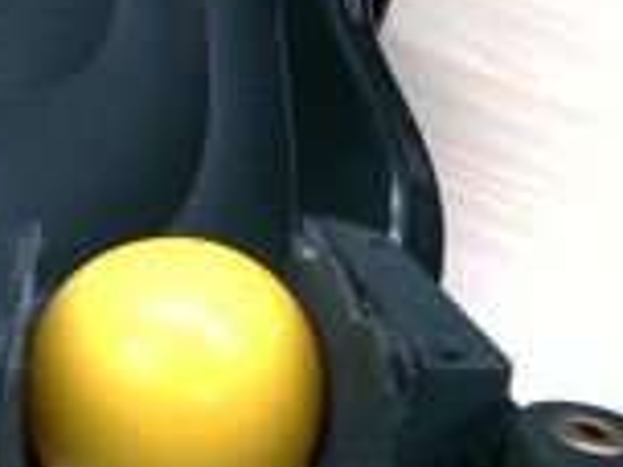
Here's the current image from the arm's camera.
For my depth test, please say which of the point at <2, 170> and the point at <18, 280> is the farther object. point at <2, 170>
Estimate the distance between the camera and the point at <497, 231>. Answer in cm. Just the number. 30.5
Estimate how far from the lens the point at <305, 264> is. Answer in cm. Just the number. 10.1
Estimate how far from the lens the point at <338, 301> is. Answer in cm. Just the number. 9.0
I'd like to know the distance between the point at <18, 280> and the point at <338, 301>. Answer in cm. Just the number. 3.1
